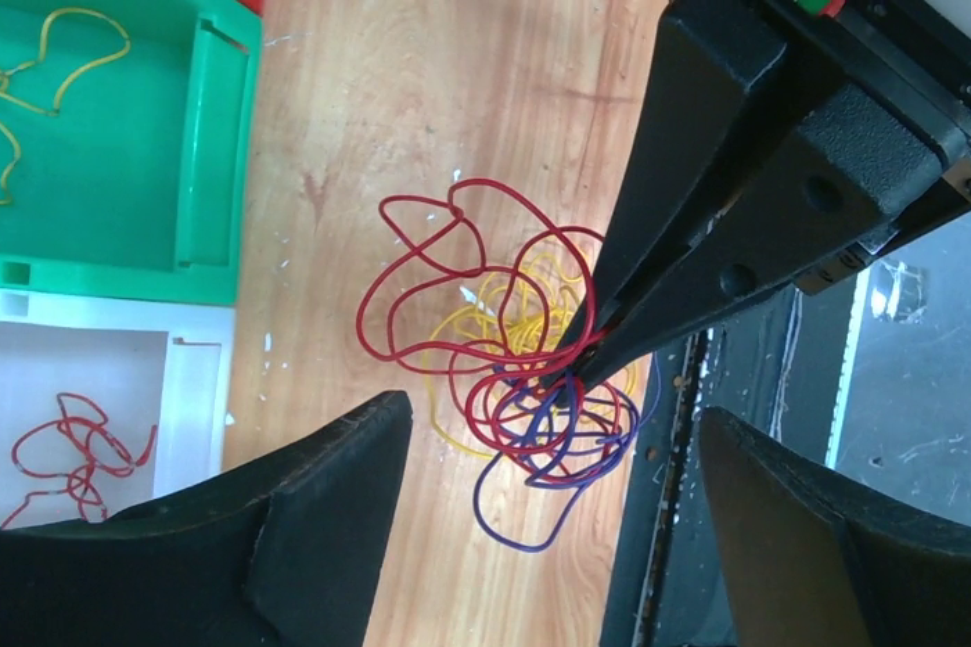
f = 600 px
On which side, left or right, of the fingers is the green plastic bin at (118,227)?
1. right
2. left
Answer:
2.
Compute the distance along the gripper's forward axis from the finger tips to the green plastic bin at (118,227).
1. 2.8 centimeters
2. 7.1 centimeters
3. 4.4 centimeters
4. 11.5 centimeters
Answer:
4.
